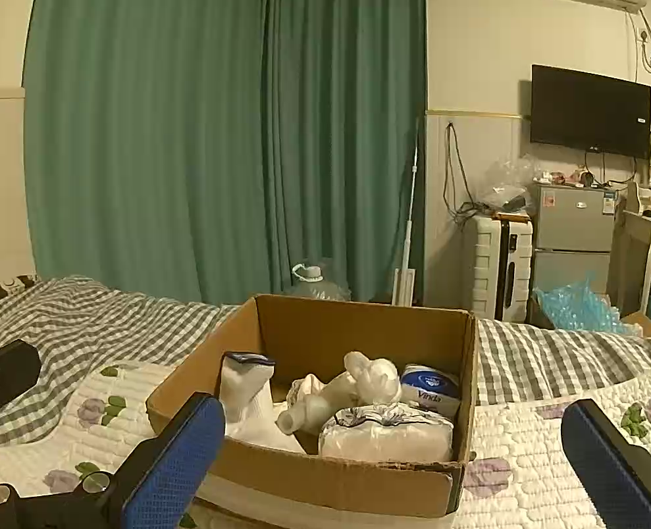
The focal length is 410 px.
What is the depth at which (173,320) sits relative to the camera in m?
0.606

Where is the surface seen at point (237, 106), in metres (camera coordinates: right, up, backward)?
(-0.472, 0.801, -1.945)

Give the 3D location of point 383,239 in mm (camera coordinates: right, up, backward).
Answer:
(325, 144, -2279)

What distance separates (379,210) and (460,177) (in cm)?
48.8

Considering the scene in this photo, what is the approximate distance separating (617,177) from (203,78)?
2.159 meters

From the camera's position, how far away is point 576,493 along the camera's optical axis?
0.249 m

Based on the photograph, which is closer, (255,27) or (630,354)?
(630,354)

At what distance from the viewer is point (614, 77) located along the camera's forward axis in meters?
1.598

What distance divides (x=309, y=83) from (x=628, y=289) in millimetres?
2094

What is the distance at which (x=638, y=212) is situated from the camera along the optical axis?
159.7cm

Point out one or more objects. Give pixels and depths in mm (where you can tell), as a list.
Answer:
- grey checked blanket (592,358): 424 mm
- blue-and-white Vinda pack (432,385): 315 mm
- wrapped tissue pack (388,434): 228 mm
- white plush toy (352,381)
- open cardboard box (328,484): 212 mm
- small fridge (572,240): 1595 mm

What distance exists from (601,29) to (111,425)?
2601 millimetres

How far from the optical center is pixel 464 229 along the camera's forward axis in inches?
80.56

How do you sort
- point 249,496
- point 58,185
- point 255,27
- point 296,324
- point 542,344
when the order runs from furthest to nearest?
point 255,27 → point 58,185 → point 542,344 → point 296,324 → point 249,496

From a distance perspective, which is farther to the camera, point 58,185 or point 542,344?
point 58,185

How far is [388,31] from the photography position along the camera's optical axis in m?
1.988

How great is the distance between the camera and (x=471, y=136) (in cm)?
197.3

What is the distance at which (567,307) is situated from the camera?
1.356 m
